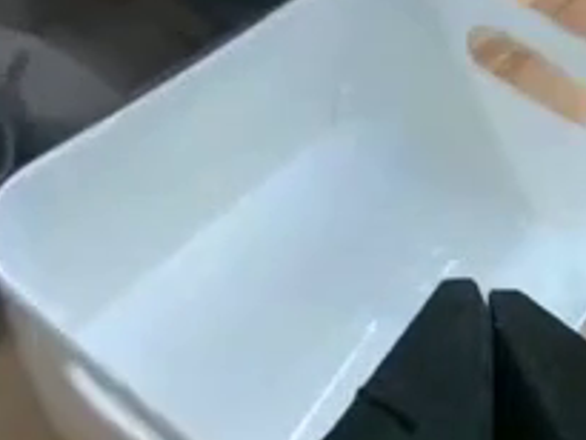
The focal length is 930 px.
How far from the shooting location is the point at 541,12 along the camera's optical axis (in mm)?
459

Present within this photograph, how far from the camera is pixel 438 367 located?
8.3 cm

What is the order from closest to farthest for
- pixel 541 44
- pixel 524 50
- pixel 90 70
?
1. pixel 541 44
2. pixel 524 50
3. pixel 90 70

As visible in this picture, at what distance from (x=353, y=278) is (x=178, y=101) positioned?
0.10 metres

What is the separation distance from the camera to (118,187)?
276 mm

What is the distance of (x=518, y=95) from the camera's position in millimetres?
337

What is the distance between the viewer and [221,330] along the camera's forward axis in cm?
31.3

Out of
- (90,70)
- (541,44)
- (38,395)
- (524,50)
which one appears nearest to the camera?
(38,395)

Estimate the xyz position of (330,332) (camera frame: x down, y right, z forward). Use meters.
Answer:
(0.038, 0.013, 0.318)

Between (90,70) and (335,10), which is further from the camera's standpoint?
(90,70)

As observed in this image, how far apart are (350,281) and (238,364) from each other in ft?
0.17

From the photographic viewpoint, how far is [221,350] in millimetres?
308

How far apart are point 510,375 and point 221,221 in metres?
0.26

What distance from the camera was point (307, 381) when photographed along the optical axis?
306mm

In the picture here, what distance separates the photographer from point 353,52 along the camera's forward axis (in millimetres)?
345

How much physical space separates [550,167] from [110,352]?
0.17 m

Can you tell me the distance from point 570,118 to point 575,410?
0.933 ft

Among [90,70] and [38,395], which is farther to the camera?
[90,70]

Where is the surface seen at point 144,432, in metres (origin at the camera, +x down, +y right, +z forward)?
(0.049, -0.033, 0.222)

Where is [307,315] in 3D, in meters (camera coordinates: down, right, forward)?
(0.032, 0.006, 0.322)

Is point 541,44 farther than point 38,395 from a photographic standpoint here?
Yes

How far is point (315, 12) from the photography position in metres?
0.31

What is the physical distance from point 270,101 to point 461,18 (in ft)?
0.26
